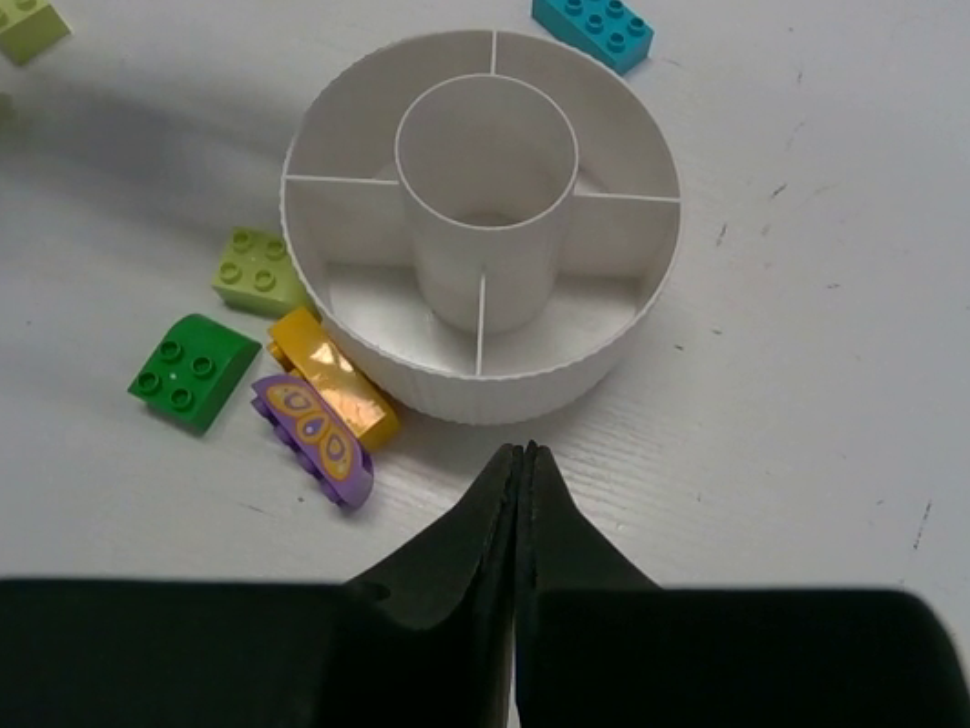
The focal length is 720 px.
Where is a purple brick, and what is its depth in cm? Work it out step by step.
Position in the image: (305, 422)
Edge pixels: (269, 378), (366, 497)
Size in the image = sqrt((366 - 269)^2 + (497 - 378)^2) = 154 px
Actual size: about 6.4 cm
Depth = focal length * actual size / size in the image = 720 * 6.4 / 154 = 29.9 cm
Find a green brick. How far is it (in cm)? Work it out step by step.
Position in the image: (192, 373)
Edge pixels: (165, 413), (221, 326)
Size in the image = sqrt((221 - 165)^2 + (413 - 326)^2) = 103 px
Actual size: about 4.5 cm
Depth = focal length * actual size / size in the image = 720 * 4.5 / 103 = 31.5 cm
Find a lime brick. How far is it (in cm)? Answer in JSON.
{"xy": [17, 17], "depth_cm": 35.3}
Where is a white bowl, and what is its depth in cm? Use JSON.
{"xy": [369, 243], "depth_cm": 29.2}
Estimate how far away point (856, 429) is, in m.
0.350
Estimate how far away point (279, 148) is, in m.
0.366
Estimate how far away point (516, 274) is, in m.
0.266
